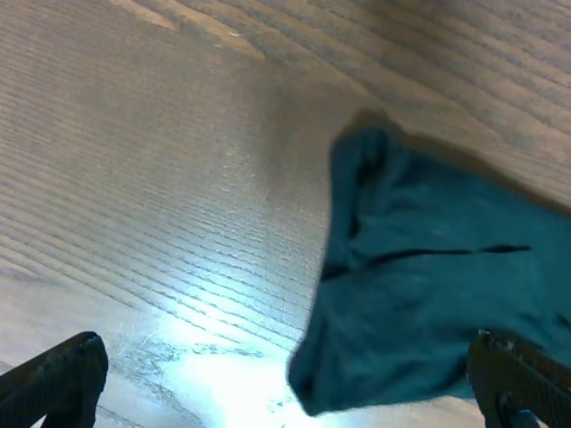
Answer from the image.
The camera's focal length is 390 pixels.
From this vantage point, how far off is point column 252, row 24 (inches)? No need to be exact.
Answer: Its depth is about 10 inches.
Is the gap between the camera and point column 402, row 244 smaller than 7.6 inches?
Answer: Nope.
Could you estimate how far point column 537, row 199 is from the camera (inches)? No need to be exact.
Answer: Approximately 10 inches.
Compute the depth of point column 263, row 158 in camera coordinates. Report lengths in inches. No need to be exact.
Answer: About 10 inches.
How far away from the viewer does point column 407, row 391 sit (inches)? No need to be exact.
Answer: Point column 407, row 391 sits about 10 inches away.
